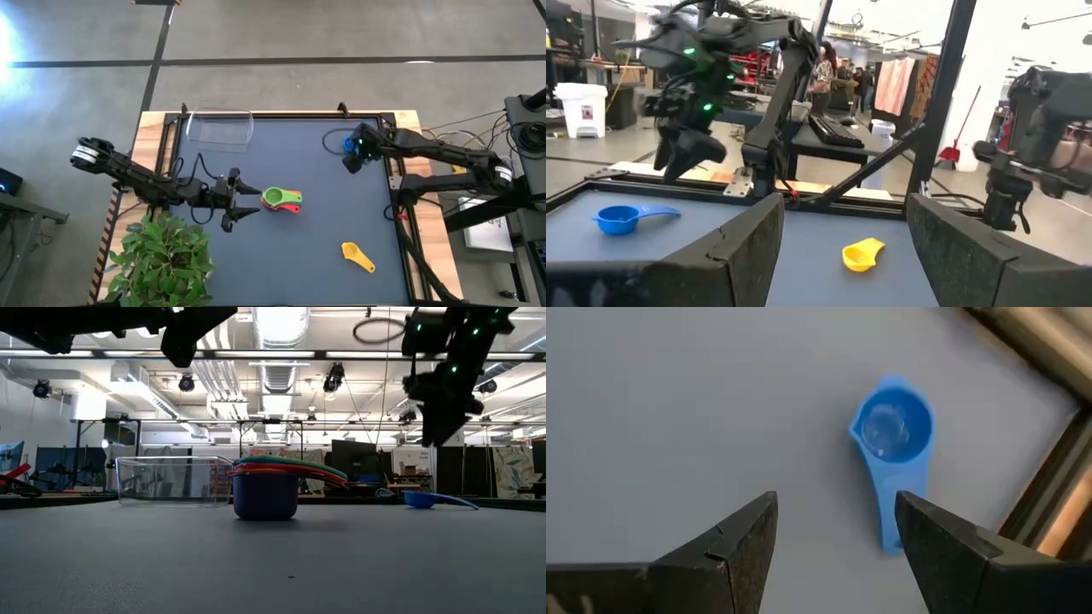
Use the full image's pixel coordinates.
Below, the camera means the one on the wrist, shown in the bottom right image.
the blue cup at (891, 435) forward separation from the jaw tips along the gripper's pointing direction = 5.6 inches
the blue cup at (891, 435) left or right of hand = right
